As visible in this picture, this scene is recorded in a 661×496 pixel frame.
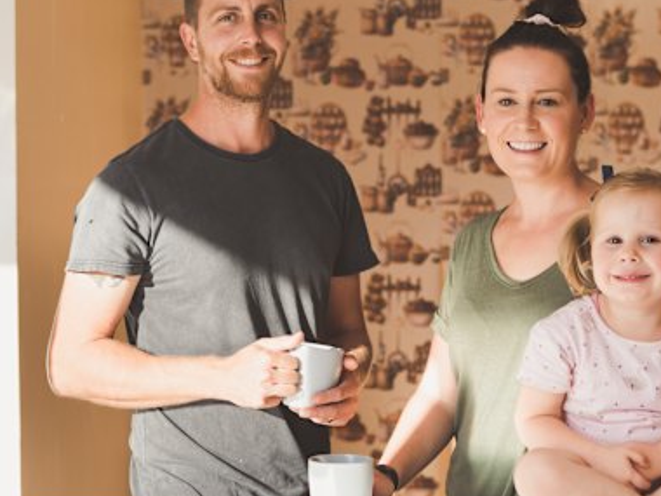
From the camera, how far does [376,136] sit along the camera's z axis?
15.6 ft

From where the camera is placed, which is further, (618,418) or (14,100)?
(14,100)

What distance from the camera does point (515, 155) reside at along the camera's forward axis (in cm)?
185

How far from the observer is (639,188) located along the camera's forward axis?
61.2 inches

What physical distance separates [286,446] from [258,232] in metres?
0.33

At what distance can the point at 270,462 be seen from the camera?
6.73 feet

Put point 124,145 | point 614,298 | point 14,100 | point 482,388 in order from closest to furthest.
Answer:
1. point 614,298
2. point 482,388
3. point 14,100
4. point 124,145

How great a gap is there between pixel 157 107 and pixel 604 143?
5.17 ft

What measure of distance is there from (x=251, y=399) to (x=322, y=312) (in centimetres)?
34

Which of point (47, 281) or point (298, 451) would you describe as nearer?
point (298, 451)

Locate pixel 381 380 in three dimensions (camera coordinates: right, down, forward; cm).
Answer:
(18, 47, 479)

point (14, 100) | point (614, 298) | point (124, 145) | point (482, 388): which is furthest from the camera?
point (124, 145)

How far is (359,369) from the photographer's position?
6.66 feet

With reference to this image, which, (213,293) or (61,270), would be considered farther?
(61,270)

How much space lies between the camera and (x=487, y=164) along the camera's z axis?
15.5ft

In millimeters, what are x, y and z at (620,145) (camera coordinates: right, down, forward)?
(1021, -362, 4697)

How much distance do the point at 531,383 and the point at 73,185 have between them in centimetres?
202

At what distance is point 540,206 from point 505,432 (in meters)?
0.33

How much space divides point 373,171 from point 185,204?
2.73 m

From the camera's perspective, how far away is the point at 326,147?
4747 millimetres

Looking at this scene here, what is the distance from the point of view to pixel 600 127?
469cm

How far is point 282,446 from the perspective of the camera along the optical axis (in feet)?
6.74

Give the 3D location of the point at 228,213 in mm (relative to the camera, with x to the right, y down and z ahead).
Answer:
(-156, -53, 2077)
